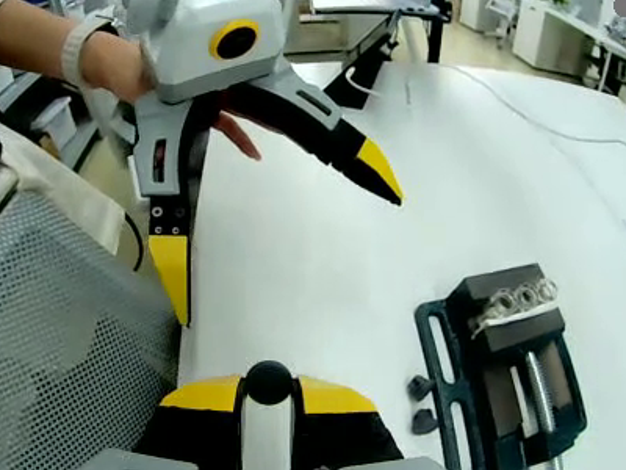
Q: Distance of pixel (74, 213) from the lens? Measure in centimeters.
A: 19.3 cm
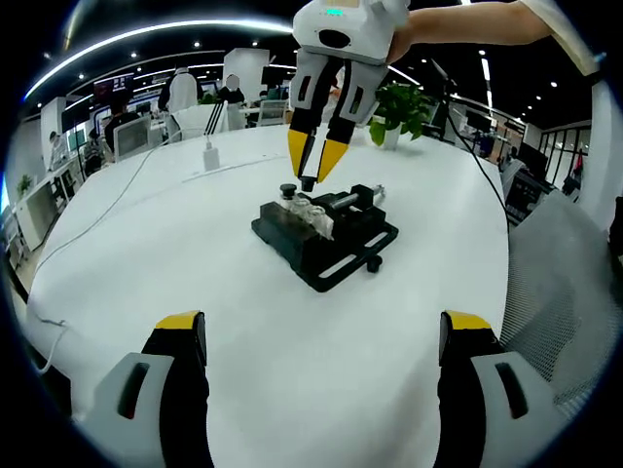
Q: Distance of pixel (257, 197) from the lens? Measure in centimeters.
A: 33.0 cm
